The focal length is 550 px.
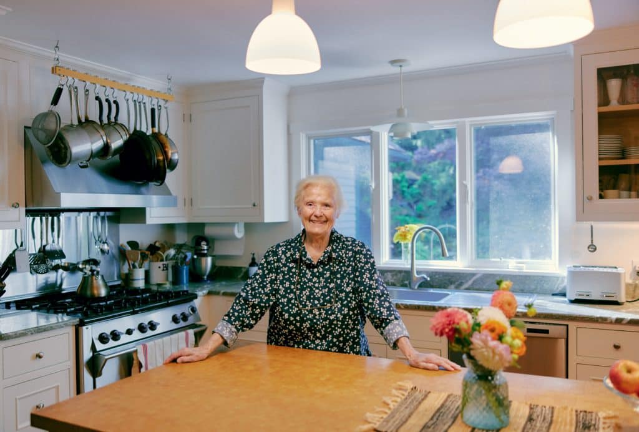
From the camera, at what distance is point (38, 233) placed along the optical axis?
3.33 m

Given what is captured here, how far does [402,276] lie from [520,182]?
0.99 meters

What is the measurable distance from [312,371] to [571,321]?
1.60m

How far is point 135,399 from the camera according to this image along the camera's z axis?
5.21 feet

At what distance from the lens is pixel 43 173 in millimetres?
2986

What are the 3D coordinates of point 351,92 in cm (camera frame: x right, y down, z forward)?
(22, -88, 394)

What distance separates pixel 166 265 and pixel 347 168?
1.51m

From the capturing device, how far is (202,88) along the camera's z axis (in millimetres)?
4027

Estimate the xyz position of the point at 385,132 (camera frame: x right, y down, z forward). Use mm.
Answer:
(415, -529, 3479)

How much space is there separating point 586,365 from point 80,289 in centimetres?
282

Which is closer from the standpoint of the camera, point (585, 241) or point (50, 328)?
point (50, 328)

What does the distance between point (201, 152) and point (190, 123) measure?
9.7 inches

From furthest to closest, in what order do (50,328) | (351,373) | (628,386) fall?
1. (50,328)
2. (351,373)
3. (628,386)

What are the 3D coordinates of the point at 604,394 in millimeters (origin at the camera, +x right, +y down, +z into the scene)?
(811, 507, 1570)

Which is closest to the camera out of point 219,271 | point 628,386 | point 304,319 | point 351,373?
point 628,386

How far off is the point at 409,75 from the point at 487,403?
9.13 ft

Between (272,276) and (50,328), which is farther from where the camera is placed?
(50,328)

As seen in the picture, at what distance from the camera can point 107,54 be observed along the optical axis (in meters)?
3.19

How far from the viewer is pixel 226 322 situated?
2.07m

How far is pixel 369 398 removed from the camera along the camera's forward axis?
1562 millimetres

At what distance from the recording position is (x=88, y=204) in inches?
122

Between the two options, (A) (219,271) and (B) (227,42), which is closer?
(B) (227,42)

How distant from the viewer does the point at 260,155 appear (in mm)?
3859
